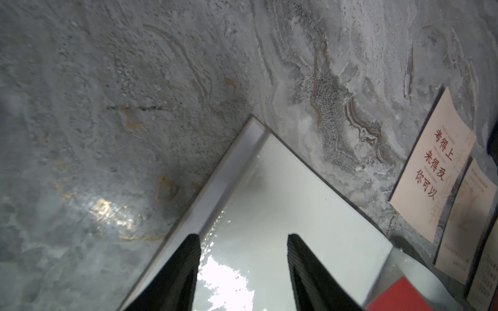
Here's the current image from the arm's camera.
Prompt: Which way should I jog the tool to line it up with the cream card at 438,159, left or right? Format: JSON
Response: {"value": "right"}

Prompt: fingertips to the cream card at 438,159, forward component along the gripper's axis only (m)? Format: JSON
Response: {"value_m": 0.115}

